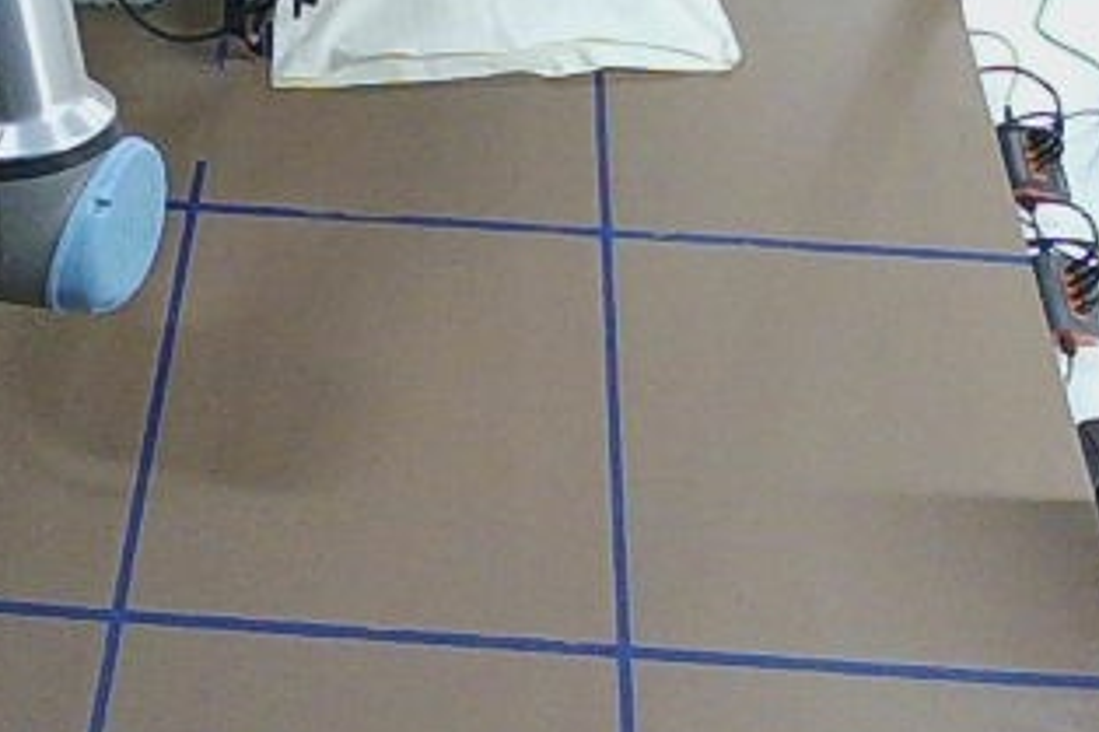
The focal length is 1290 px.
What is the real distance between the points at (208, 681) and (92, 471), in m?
0.206
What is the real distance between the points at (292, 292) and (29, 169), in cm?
44.3
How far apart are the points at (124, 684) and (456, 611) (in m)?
0.263
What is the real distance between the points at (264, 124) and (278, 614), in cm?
50.7
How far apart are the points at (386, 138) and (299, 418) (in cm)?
32.5
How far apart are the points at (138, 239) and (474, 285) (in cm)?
43.4
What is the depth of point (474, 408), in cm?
112.8
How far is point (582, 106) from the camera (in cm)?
132.7
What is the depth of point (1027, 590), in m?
1.031
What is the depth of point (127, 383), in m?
1.137
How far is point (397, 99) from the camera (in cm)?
133.1
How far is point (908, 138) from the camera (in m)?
1.303
